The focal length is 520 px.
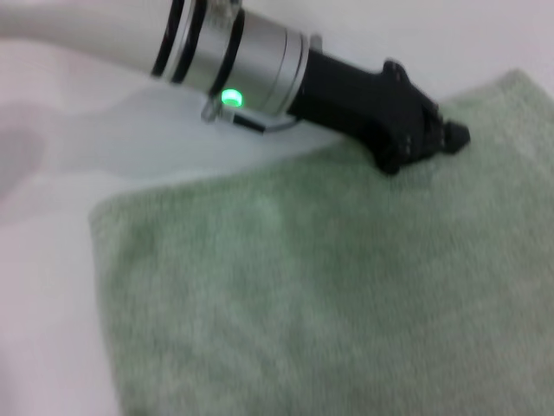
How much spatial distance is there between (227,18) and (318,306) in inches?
7.04

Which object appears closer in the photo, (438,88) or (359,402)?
(359,402)

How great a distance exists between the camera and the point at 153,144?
0.397 meters

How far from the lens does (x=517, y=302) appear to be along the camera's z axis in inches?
13.21

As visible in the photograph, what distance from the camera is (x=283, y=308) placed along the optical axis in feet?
1.082

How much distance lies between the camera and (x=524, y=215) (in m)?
0.371

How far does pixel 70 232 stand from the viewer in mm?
359

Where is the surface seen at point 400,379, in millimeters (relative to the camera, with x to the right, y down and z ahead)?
(68, 99, 307)

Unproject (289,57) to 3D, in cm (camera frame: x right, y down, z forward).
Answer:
(0.4, -8.8, 30.5)

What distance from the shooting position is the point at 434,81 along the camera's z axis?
1.462 ft

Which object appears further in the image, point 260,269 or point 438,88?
point 438,88

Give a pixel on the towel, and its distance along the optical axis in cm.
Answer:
(304, 286), 33.8 cm

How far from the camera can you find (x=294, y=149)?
0.398 m

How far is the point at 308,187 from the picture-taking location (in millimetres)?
378

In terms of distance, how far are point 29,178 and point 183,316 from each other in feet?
0.524

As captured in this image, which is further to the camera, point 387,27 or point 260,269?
point 387,27

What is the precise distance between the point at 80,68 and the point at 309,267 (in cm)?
26.2

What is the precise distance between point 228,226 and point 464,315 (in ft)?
0.534
